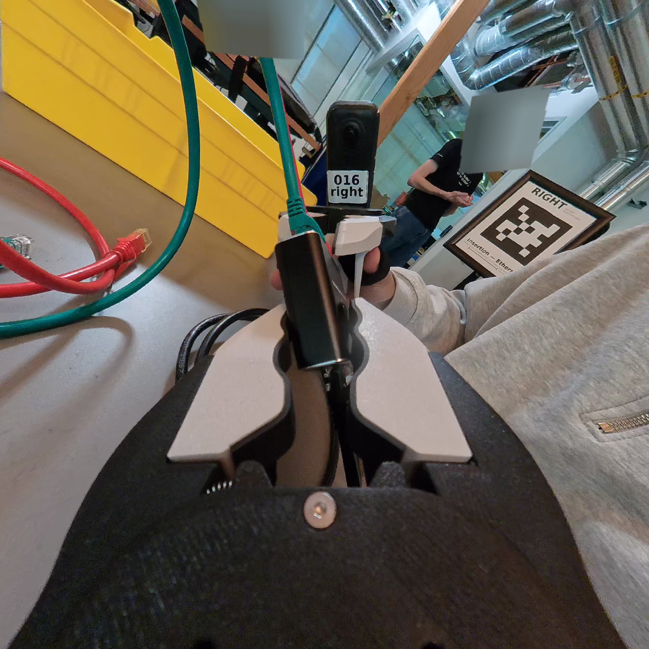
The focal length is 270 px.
From this vantage point, how far off is the surface at column 98, row 303 (centimeters)?
About 15.1 centimeters.
Work out which of the surface at column 106, row 297 and the surface at column 647, row 288 is closer to the camera.
The surface at column 106, row 297.
Which is closer to where the photo was taken from, the surface at column 25, row 569 or the surface at column 535, row 344?
The surface at column 25, row 569.
Looking at this photo, what's the depth of the surface at column 211, row 69 (centimeters)?
About 145.9 centimeters.
the depth at the surface at column 307, row 164 (centimeters)?
About 167.4 centimeters.
Between the surface at column 211, row 69 and the surface at column 98, row 303, how far is it (centimeters)?
About 194.2 centimeters.
